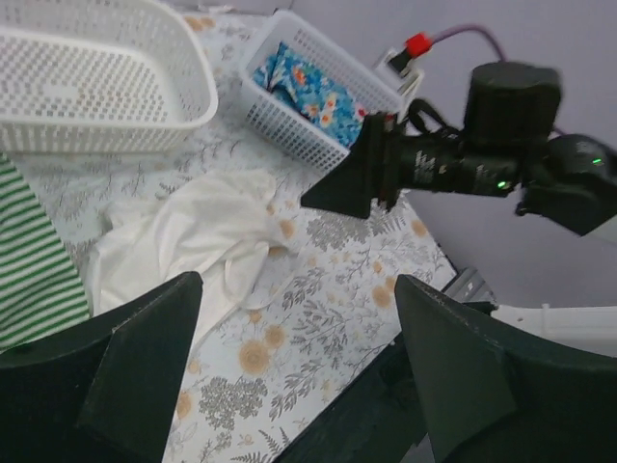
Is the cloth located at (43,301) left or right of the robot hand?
left
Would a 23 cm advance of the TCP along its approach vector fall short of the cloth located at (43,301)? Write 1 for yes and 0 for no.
0
